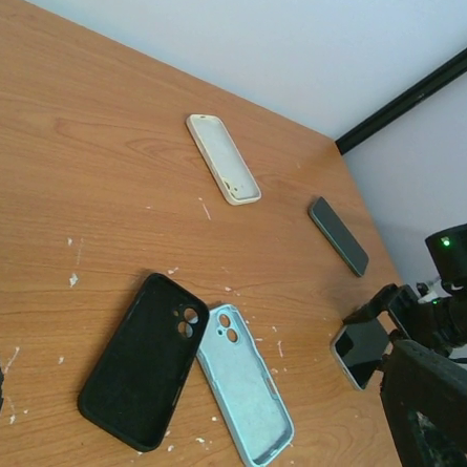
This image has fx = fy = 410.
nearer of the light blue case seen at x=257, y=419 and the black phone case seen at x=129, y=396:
The black phone case.
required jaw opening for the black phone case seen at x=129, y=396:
3.0 in.
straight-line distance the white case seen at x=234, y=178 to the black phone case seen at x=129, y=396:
13.8 in.
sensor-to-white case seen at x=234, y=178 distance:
23.5 in.
